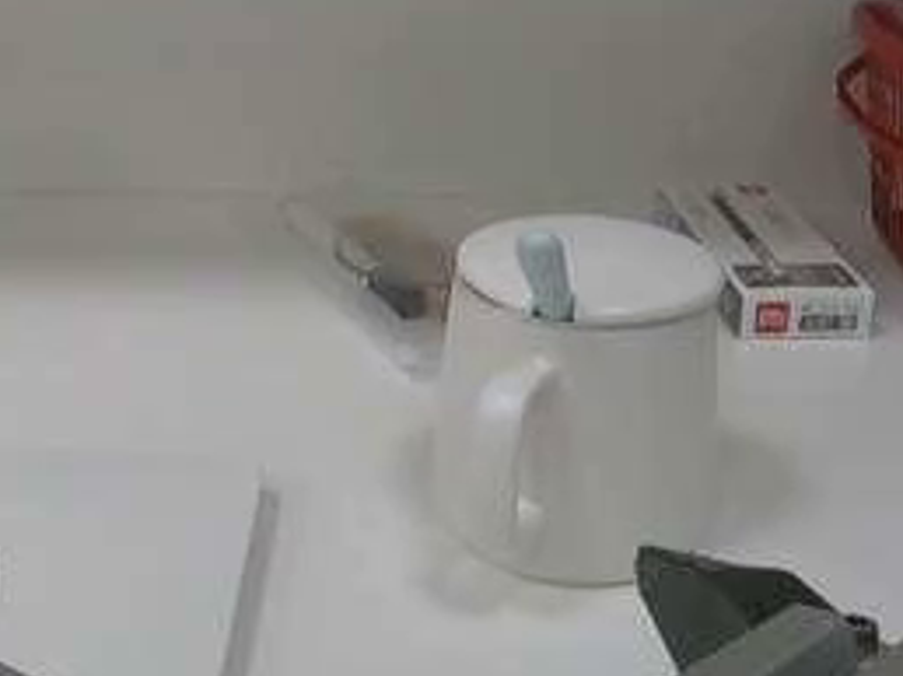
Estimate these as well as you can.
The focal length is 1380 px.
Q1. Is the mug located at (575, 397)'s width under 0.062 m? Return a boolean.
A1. false

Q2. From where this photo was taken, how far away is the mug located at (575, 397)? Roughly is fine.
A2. It's about 0.42 m away.

